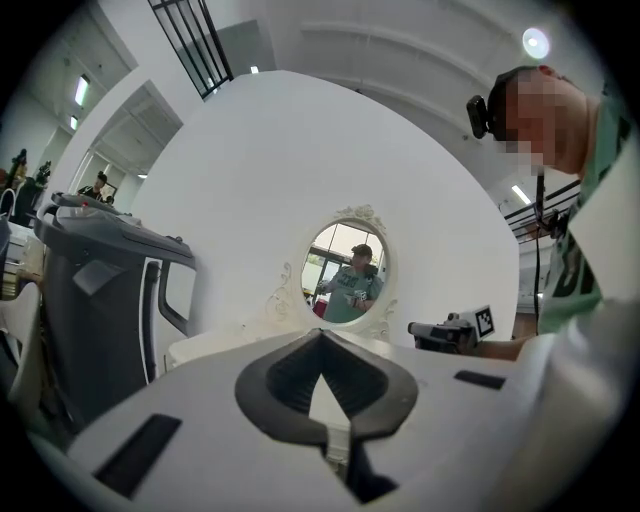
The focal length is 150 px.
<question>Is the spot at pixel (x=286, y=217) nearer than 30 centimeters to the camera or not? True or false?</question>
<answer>False</answer>
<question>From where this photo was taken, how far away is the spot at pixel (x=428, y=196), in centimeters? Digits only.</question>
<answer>87.3</answer>
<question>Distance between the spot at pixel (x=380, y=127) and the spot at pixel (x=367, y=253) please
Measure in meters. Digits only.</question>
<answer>1.129</answer>
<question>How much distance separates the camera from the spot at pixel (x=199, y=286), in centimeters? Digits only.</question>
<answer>78.5</answer>
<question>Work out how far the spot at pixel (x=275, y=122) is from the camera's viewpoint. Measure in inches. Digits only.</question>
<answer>40.3</answer>
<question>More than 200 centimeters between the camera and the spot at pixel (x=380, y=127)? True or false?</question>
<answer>False</answer>
